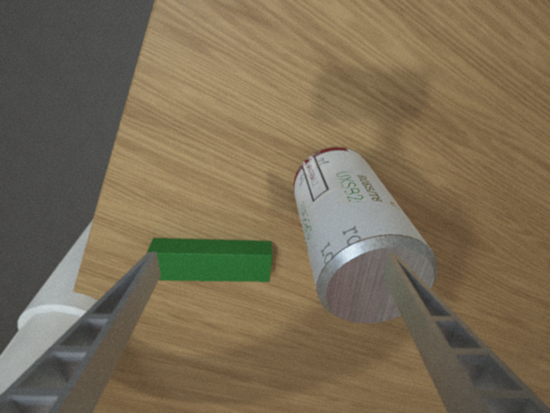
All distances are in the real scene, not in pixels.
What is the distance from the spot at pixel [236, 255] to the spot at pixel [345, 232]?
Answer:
around 14.0 cm
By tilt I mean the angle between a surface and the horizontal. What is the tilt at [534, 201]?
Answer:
around 0 degrees
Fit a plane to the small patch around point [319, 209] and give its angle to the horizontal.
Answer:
around 90 degrees
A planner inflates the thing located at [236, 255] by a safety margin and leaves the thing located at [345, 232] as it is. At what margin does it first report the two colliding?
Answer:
around 4.8 cm
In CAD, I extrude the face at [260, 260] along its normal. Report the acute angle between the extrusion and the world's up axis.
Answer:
around 0 degrees
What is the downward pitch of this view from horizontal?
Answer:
around 57 degrees
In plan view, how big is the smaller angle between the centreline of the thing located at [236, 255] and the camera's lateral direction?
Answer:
around 5 degrees
